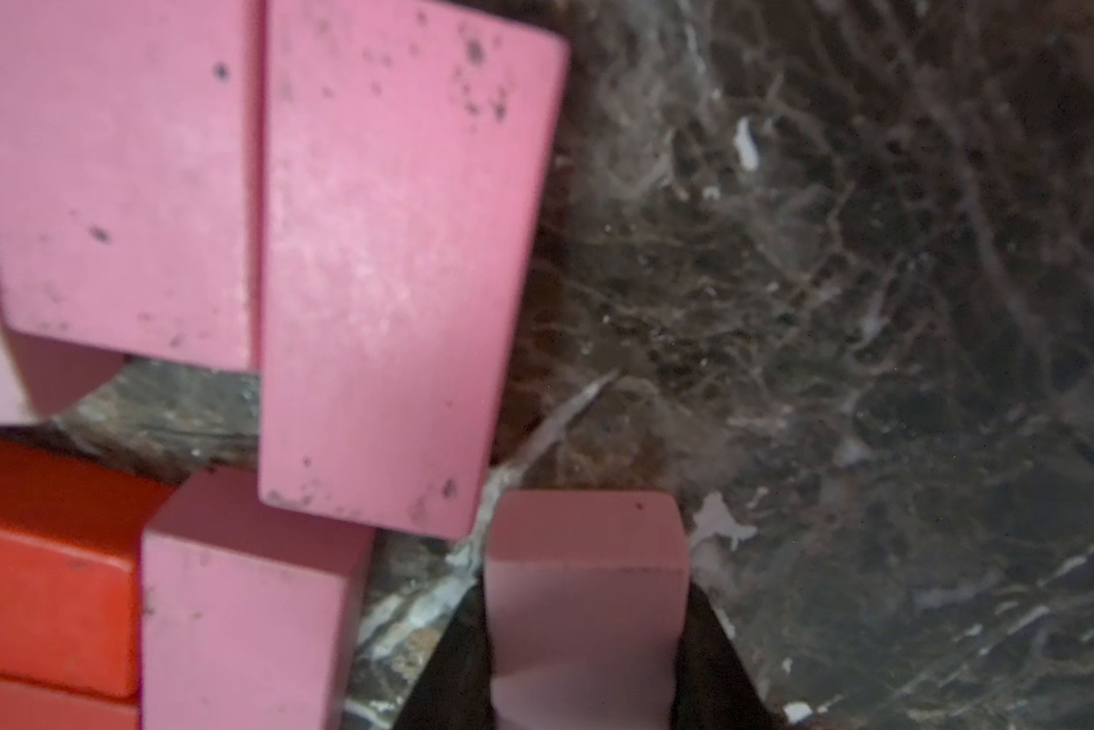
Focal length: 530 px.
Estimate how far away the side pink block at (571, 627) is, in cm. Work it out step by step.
Real size: about 2.9 cm
Edges: (488, 627), (682, 627)
Apparent size = 682 - 488 = 194 px
Distance = focal length * real size / apparent size = 530 * 2.9 / 194 = 7.9 cm
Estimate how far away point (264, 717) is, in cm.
8.4
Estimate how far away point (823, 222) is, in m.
0.073
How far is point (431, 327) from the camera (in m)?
0.061
